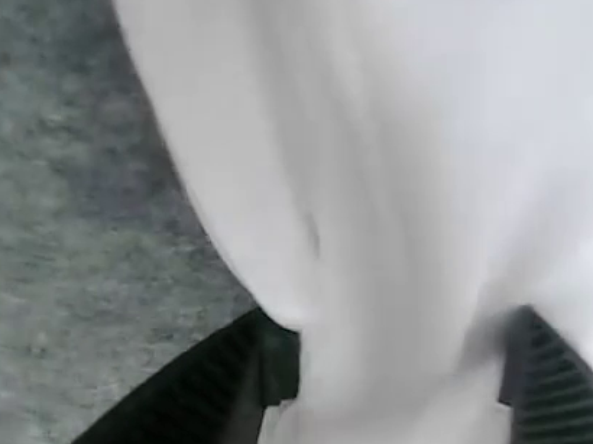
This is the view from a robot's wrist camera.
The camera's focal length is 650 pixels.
Query: depth from camera for the surface at (x=158, y=415)
I need it in centimeters. Reply in plain English.
Result: Looking through the camera, the surface at (x=158, y=415) is about 9.8 centimetres away.
Query: How far from the camera would you say the surface at (x=506, y=80) is? I need it in centimeters. Reply in plain English.
Result: From the viewpoint of this photo, the surface at (x=506, y=80) is 9.8 centimetres away.
Query: does the camera sit more than 20 centimetres from the surface at (x=149, y=259)
Result: no
Query: depth from camera for the surface at (x=187, y=375)
I need it in centimeters. Reply in plain English.
Result: The surface at (x=187, y=375) appears at a camera distance of 10.6 centimetres.
Query: How far is the surface at (x=441, y=193) from me, looking through this camera? I need it in centimeters. Reply in plain English.
Result: The surface at (x=441, y=193) appears at a camera distance of 10.5 centimetres.
Query: Which has the larger depth value, the surface at (x=268, y=100) or the surface at (x=148, y=334)? Reply in plain English.
Result: Comparing how far the surface at (x=268, y=100) and the surface at (x=148, y=334) are from the camera, the farther is the surface at (x=148, y=334).
